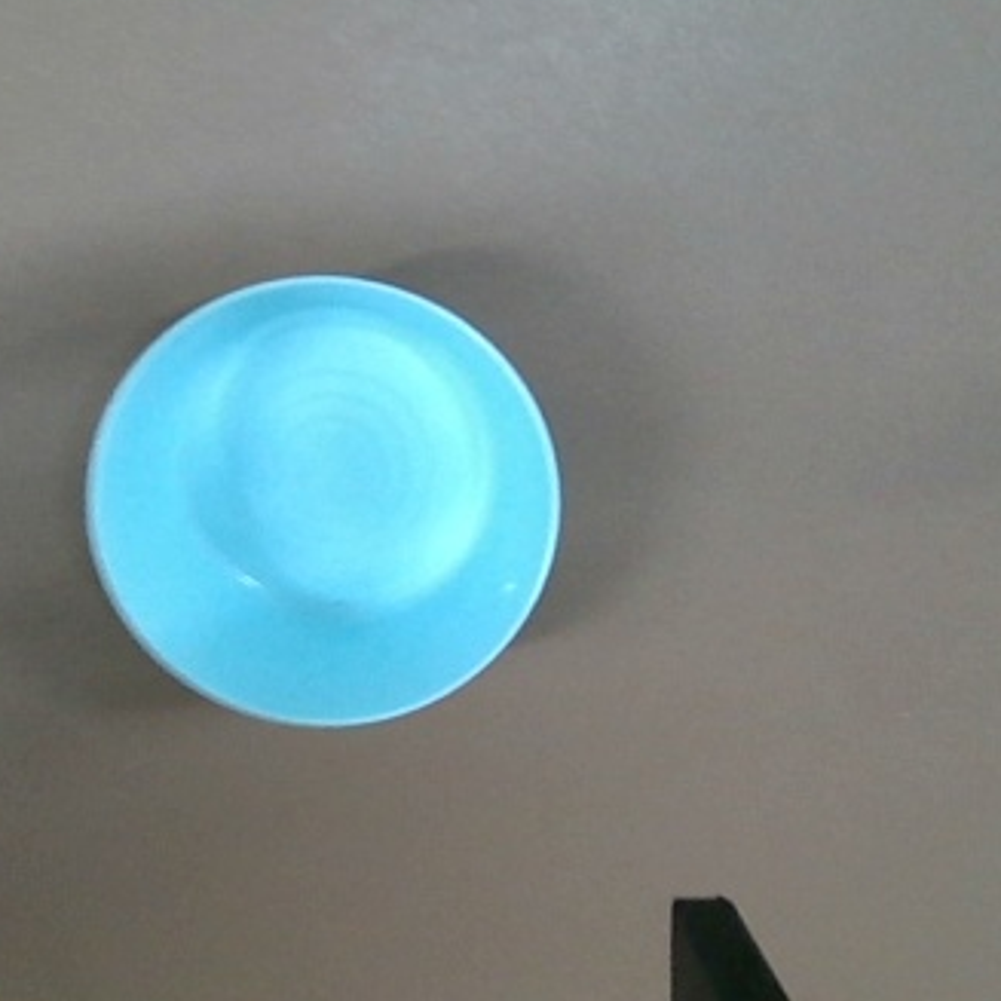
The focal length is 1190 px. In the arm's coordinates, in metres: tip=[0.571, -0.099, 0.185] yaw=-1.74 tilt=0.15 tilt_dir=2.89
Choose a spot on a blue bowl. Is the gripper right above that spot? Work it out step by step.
Blue bowl: pixel (322, 466)
Where the gripper would land: (366, 522)
Gap right in the picture ~ -0.012 m
Gap up in the picture ~ 0.017 m
Picture right, in the arm's axes = (cos(yaw), sin(yaw)) = (cos(-1.74), sin(-1.74)) = (-0.168, -0.986)
Picture up, in the arm's axes = (-sin(yaw), cos(yaw)) = (0.986, -0.168)
Move = gap right * picture right + gap up * picture up = -0.012 * (-0.168, -0.986) + 0.017 * (0.986, -0.168) = (0.019, 0.009) m
Goal = tip + move = (0.571, -0.099) + (0.019, 0.009) = (0.590, -0.090) m
Distance to move = sqrt(0.019**2 + 0.009**2) = 0.021 m
Lined up (within 0.02 m)? 0.021 >= 0.02, so no
